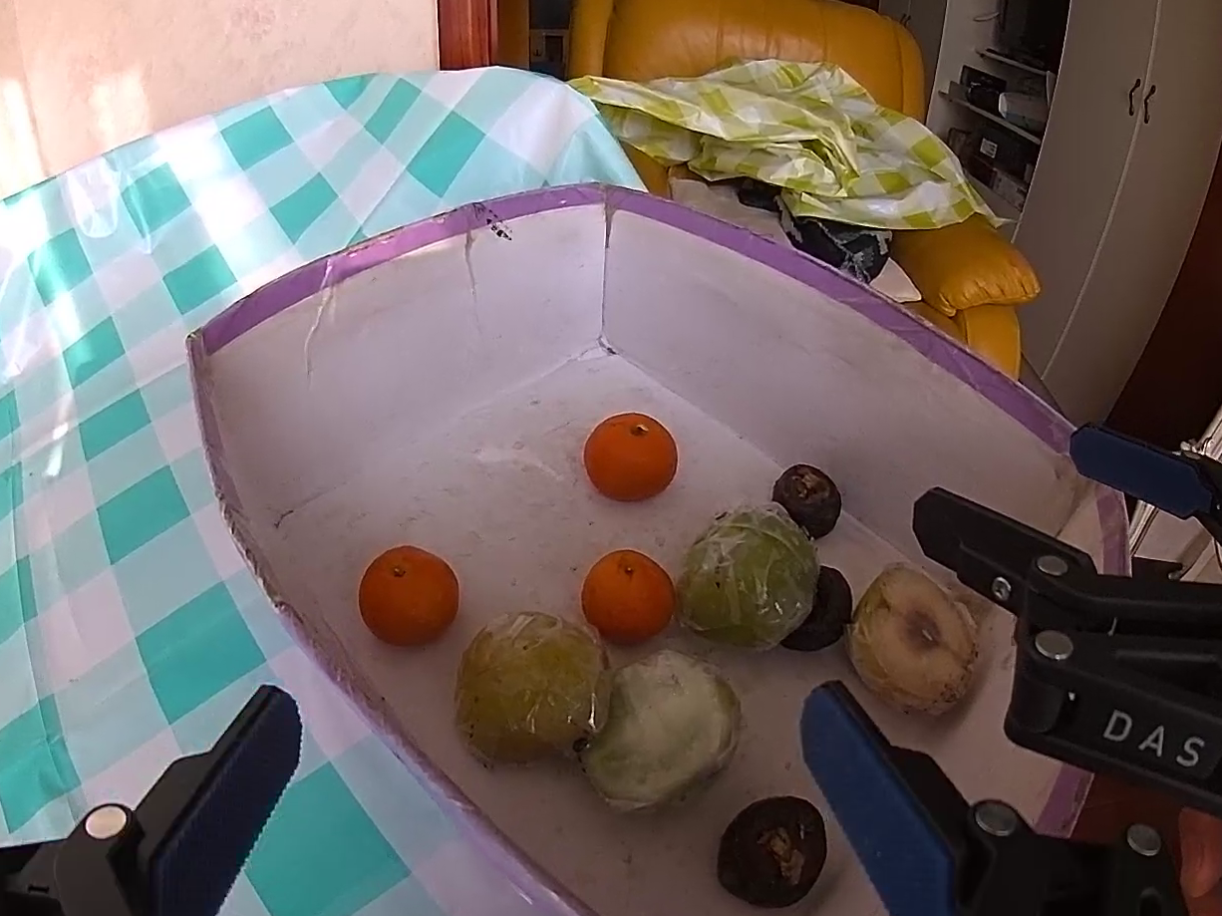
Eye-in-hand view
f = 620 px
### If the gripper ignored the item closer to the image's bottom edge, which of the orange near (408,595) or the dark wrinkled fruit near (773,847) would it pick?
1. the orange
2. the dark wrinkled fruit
1. the orange

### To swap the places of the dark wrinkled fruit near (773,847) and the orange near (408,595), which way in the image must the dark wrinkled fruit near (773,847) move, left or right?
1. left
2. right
1. left

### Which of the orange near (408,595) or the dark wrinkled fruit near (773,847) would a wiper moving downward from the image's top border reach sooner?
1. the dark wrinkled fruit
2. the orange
2. the orange

